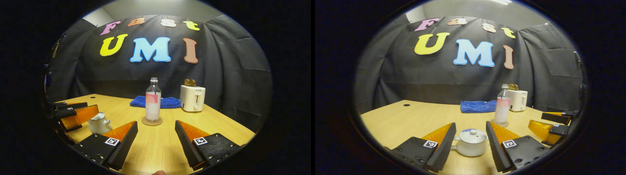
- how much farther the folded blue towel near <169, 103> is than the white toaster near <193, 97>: 0.115m
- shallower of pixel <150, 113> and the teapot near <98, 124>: the teapot near <98, 124>
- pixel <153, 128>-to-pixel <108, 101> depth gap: 0.300m
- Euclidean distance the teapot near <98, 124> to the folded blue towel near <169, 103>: 0.427m
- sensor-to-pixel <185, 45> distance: 0.576m
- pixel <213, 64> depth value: 0.563m
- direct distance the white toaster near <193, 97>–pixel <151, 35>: 0.729m
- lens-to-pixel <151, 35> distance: 0.585m
